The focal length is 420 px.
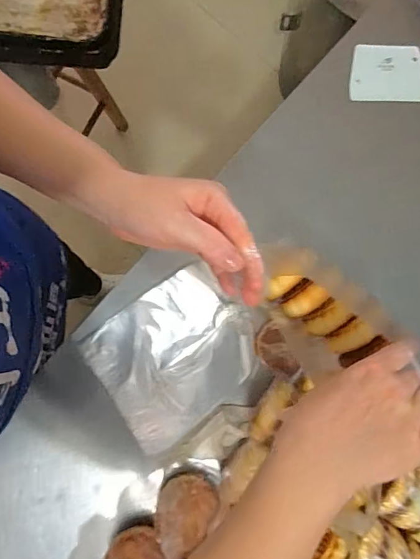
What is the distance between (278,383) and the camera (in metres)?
0.524

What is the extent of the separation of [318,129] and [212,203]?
43.3 centimetres

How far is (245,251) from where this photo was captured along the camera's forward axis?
0.303 meters

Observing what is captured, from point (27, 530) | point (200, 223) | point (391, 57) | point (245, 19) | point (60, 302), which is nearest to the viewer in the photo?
point (200, 223)

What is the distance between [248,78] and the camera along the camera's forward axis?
1.656m

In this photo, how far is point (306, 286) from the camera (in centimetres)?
44.3

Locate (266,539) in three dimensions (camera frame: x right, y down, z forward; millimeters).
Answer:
(36, 160, 277)

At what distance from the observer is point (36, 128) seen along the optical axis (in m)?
0.325

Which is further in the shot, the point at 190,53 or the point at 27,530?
the point at 190,53

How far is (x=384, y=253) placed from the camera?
0.803 metres

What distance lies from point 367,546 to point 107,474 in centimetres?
33.0

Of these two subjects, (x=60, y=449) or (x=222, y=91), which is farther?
(x=222, y=91)

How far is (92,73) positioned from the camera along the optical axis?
1185mm

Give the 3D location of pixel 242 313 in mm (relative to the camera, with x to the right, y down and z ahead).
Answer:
(47, 45, 598)

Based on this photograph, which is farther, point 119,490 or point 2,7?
point 2,7

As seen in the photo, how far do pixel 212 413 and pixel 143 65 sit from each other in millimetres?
1559

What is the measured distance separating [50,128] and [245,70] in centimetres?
153.3

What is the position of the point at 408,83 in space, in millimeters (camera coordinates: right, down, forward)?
(313, -310, 625)

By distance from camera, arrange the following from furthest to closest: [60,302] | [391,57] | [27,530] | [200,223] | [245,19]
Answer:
[245,19]
[60,302]
[391,57]
[27,530]
[200,223]

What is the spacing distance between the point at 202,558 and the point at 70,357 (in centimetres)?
58.9

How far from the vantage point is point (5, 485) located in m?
0.575

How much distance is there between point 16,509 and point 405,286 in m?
0.710

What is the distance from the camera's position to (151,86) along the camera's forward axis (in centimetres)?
172.9
